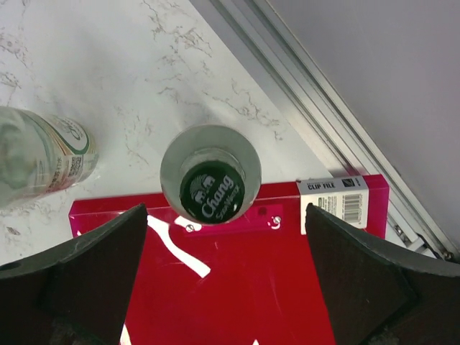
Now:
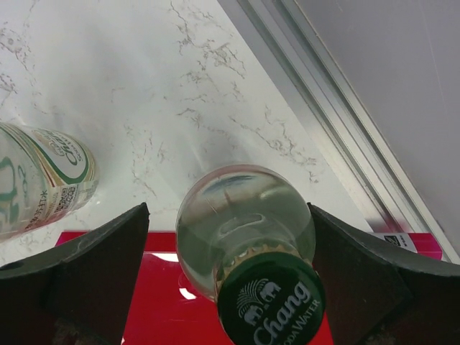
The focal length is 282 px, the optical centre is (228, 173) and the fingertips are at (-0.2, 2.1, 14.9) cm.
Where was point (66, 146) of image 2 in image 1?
[70, 125]
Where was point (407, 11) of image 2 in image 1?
out of view
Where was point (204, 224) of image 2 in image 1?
[176, 156]
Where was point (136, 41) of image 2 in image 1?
[116, 33]
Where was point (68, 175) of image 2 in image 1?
[75, 147]
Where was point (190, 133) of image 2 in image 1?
[170, 108]
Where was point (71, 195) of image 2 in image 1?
[79, 164]
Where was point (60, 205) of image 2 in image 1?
[71, 171]
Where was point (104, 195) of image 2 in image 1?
[104, 168]
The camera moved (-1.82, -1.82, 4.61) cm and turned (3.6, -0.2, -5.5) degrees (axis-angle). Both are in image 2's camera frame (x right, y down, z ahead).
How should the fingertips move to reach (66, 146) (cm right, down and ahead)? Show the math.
Same point in image 1: (70, 125)
Lens distortion: small
With the camera's turn undone = (70, 125) rotated by (-3.6, 0.2, 5.5) degrees = (77, 128)
Shift in y = 128 − 146 = -18 px
Pixels from centre = 128 − 173 = -45 px
Depth = (focal length × move down − pixels from centre × move ahead) / shift = (282 × (-1.82) − (-45) × 4.61) / (-18) = (-513.24 − (-207.45)) / (-18) = -305.79 / (-18) = 17.0 cm
Right of the camera = (x − centre x) × depth / focal length = (66 − 228) × 17.0 / 282 = -9.8 cm
Down from the camera = (y − centre y) × depth / focal length = (146 − 173) × 17.0 / 282 = -1.6 cm
Offset = (right, down, depth) − fingertips = (-9.8, -1.6, 17.0) − (-0.2, 2.1, 14.9) = (-9.6, -3.7, 2.1) cm
Between the fingers? no
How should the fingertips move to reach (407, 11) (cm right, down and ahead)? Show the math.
Same point in image 1: out of view, so can't triangulate
Estimated depth ≈ 17.1 cm
Right of the camera ≈ 11.0 cm
Down from the camera ≈ -9.9 cm
Offset = (right, down, depth) − fingertips = (11.0, -9.9, 17.1) − (-0.2, 2.1, 14.9) = (11.2, -12.0, 2.2) cm
Between the fingers? no
